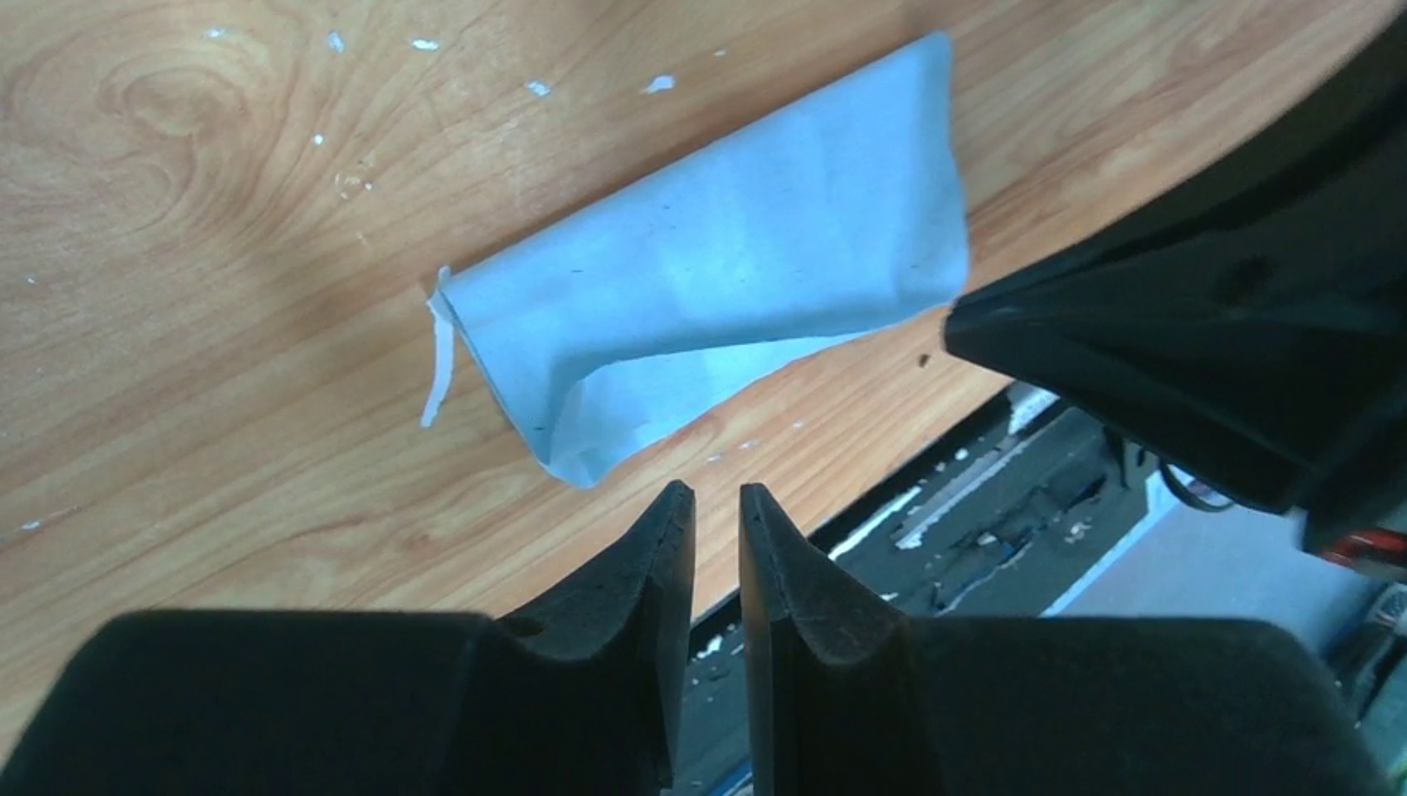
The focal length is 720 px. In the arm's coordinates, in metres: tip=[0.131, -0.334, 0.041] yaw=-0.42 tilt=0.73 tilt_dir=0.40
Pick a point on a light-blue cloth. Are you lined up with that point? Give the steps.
Light-blue cloth: at (783, 244)
Where the gripper would land if lowered vertically: (641, 436)
Offset right in the image ~ 0.038 m
Offset up in the image ~ 0.044 m
Image right, in the arm's axes = (cos(yaw), sin(yaw)) = (cos(-0.42), sin(-0.42)) = (0.913, -0.408)
Image up, in the arm's axes = (-sin(yaw), cos(yaw)) = (0.408, 0.913)
Move = offset right * image right + offset up * image up = 0.038 * (0.913, -0.408) + 0.044 * (0.408, 0.913) = (0.053, 0.025) m
New position = tip + move = (0.131, -0.334) + (0.053, 0.025) = (0.184, -0.309) m
Distance to move = sqrt(0.053**2 + 0.025**2) = 0.059 m
Lined up (within 0.02 m)? 0.059 >= 0.02, so no
